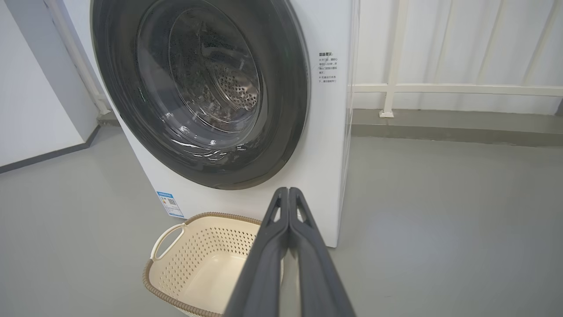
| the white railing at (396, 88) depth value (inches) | 42.0 |
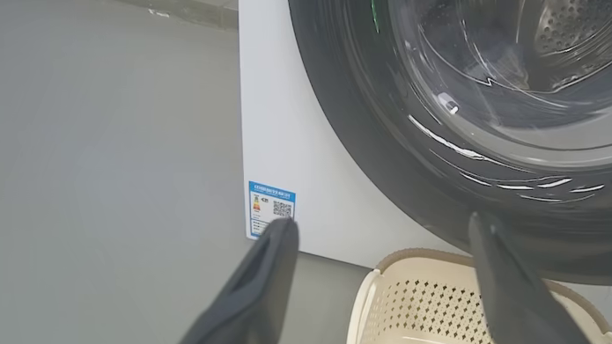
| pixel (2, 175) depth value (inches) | 31.0 |
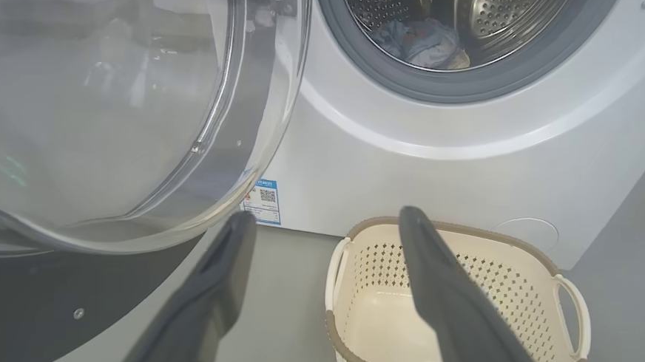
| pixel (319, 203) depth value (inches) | 23.4 |
